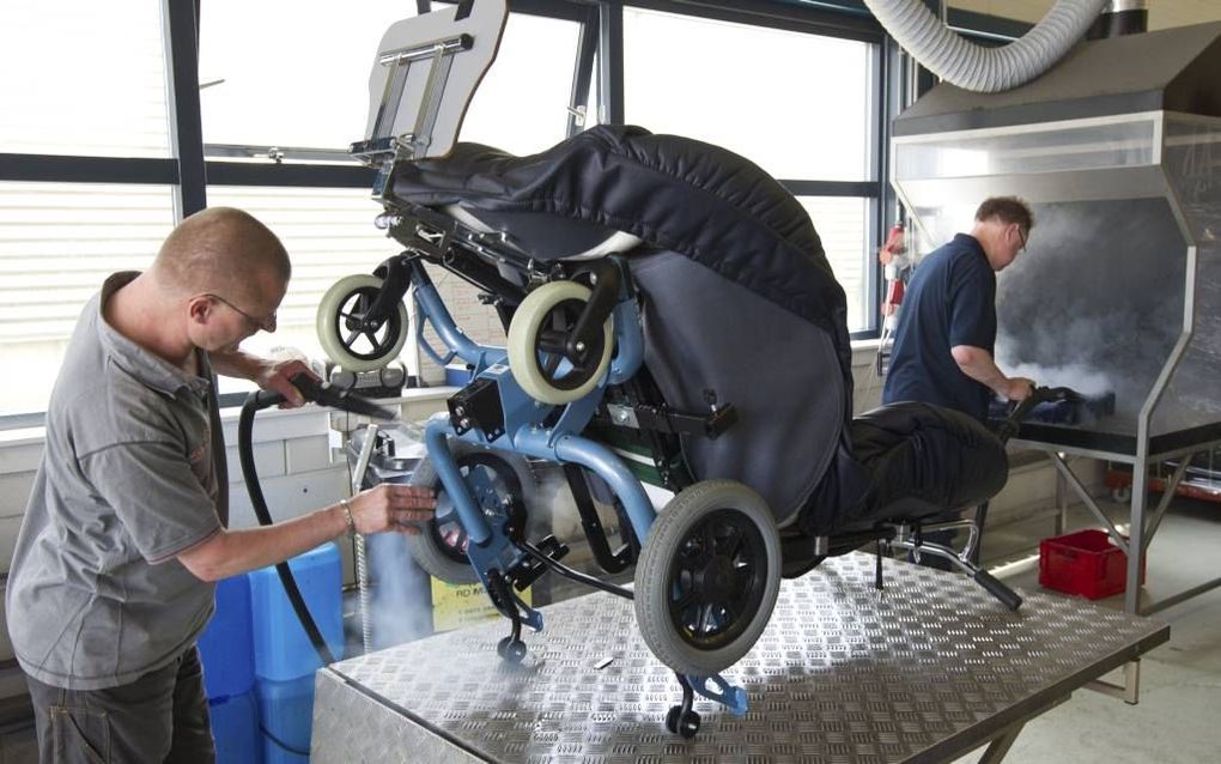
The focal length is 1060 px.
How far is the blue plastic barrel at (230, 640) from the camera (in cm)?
312.5
